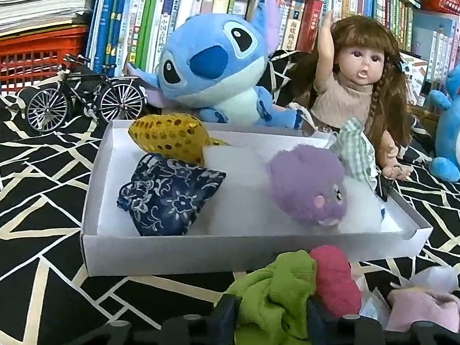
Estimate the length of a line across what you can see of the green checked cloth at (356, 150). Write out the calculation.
Actual size ≈ 6.7 cm
Endpoints: (341, 128), (377, 181)
Size in the image = √((377 − 341)² + (181 − 128)²) = 64 px
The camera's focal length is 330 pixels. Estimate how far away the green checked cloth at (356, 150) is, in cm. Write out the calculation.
Depth = focal length × actual size ÷ size in the image = 330 × 6.7 ÷ 64 = 34.5 cm
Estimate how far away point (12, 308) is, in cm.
15.9
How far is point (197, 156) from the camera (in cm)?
26.7
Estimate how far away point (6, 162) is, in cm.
28.5
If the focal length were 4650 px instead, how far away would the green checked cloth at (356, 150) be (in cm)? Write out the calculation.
Depth = focal length × actual size ÷ size in the image = 4650 × 6.7 ÷ 64 = 486.8 cm
